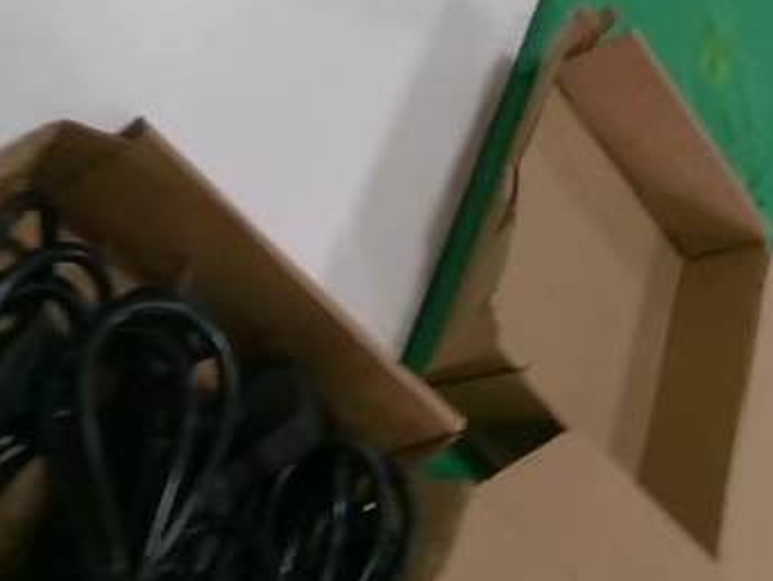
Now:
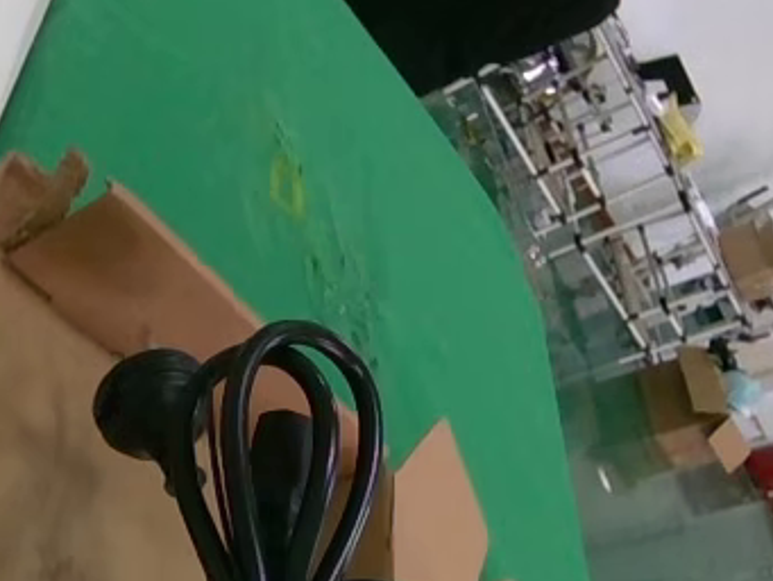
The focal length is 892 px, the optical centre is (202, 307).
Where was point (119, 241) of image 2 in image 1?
[626, 64]
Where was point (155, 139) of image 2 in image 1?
[628, 15]
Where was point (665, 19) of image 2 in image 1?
out of view
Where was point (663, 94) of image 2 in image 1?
out of view
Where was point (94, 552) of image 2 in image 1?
[579, 242]
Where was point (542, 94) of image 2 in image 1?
out of view
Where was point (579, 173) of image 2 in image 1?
out of view
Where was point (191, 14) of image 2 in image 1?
out of view
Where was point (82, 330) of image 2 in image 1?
[583, 121]
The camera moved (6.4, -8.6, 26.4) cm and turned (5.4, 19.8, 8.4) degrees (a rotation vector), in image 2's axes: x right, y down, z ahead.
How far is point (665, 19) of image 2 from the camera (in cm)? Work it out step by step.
Match in image 1: out of view, so can't triangulate
Depth ≈ 478.5 cm
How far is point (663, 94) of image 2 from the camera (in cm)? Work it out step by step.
Match in image 1: out of view, so can't triangulate
Depth ≈ 409.7 cm
